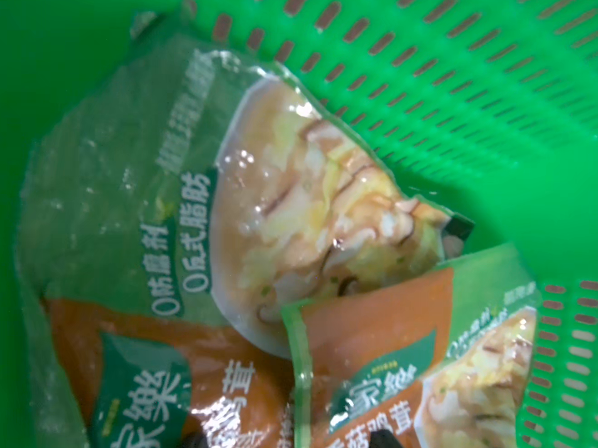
Figure out whether the large green packet located at (192, 222) lies left or right of the hand. Tell me briefly. -> Left, no doubt.
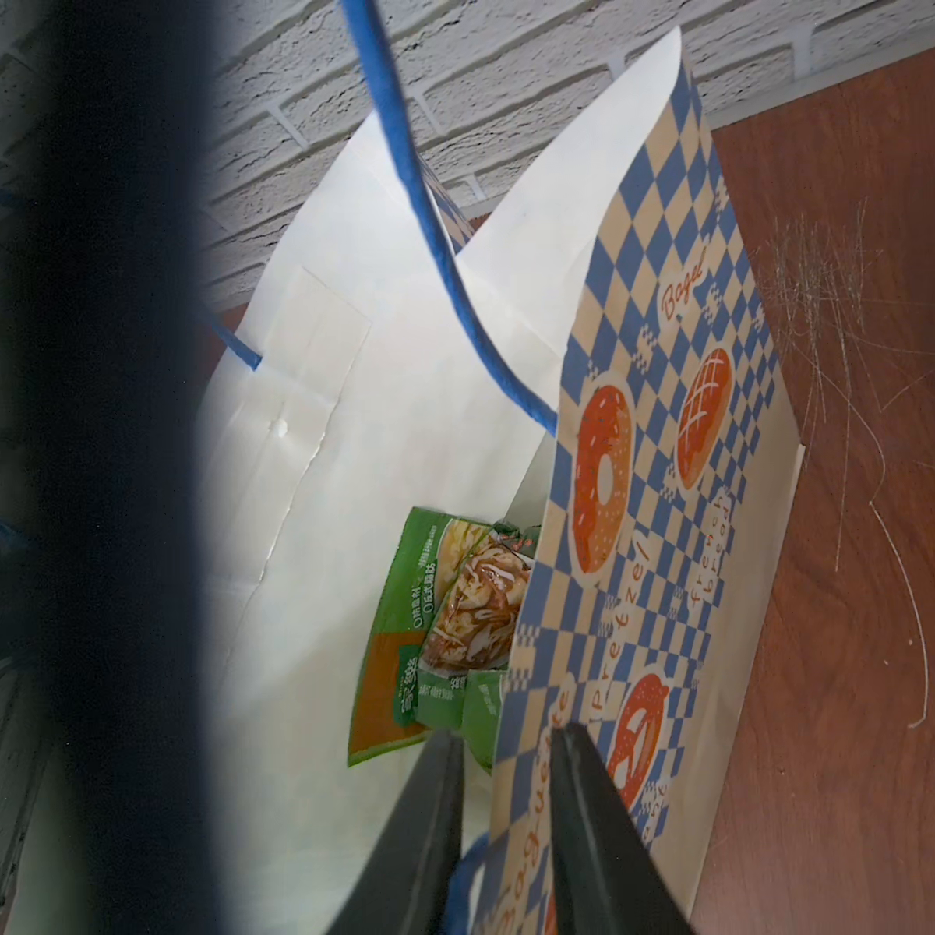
Figure out whether the bag located at (436, 615) lies left or right of the hand. Tell me briefly. -> Left, no doubt.
